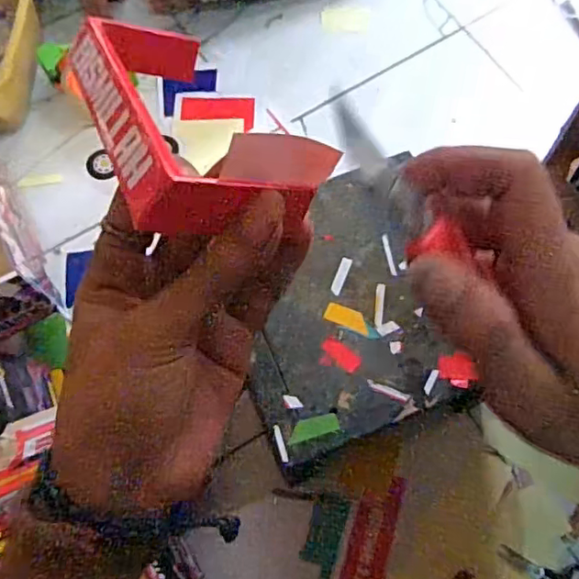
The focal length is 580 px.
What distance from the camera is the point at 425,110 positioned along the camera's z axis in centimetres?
93.7

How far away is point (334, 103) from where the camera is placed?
37.64 inches

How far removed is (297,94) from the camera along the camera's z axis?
95.7 centimetres

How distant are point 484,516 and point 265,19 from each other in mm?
849

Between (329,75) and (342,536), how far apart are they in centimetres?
71.2

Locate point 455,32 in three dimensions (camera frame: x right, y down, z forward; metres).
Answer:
(0.278, -0.428, 0.978)

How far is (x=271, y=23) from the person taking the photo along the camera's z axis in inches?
39.59

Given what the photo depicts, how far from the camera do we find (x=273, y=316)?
23.46 inches

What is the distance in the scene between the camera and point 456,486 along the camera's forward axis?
0.707m

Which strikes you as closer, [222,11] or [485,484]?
[485,484]

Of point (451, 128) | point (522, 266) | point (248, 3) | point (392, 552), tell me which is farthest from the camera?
point (248, 3)

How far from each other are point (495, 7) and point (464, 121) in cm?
22.8

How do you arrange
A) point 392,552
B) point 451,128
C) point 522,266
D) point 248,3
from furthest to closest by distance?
1. point 248,3
2. point 451,128
3. point 392,552
4. point 522,266

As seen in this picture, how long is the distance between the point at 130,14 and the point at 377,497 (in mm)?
843

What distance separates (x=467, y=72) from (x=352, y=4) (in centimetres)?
23.7

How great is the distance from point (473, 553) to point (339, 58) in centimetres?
78.0

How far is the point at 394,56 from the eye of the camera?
38.45 inches

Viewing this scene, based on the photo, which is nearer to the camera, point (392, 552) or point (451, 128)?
point (392, 552)

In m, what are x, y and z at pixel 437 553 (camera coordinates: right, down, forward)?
(0.181, 0.323, 0.686)

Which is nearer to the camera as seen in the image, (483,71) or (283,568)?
(283,568)

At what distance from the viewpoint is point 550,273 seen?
0.193 meters

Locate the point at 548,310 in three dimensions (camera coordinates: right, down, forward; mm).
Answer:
(88, 7, 194)

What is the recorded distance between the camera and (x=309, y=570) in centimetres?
69.4
